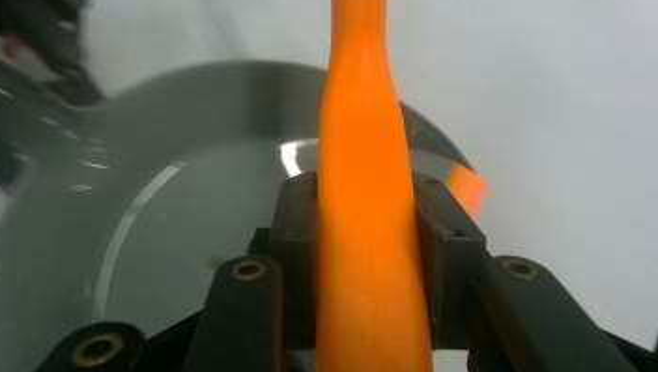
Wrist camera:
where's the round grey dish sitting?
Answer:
It's on the pale, whitish surface.
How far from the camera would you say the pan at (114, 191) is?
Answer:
0.185 m.
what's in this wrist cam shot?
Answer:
A gripper is holding a long orange handle-like object above a shiny grey pan-like dish on a pale surface.
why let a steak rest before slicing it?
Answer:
Resting helps the meat hold on to its juices, so less runs out when you cut it.
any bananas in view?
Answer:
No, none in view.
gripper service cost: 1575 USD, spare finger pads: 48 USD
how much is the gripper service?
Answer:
The gripper service costs 1575 USD.
